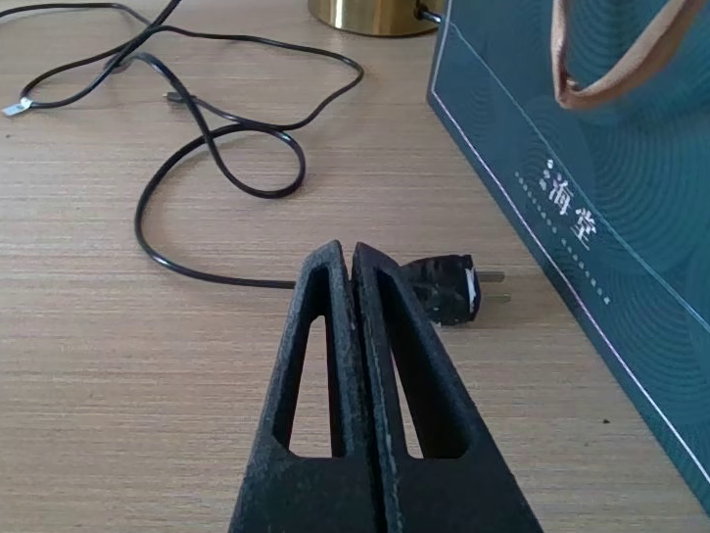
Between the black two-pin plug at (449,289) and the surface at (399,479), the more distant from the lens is the black two-pin plug at (449,289).
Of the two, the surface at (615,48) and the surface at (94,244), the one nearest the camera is the surface at (615,48).
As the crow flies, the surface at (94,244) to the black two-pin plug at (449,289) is 18.1cm.
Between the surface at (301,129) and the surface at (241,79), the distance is 7.0cm.
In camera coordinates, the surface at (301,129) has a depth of 39.9cm.
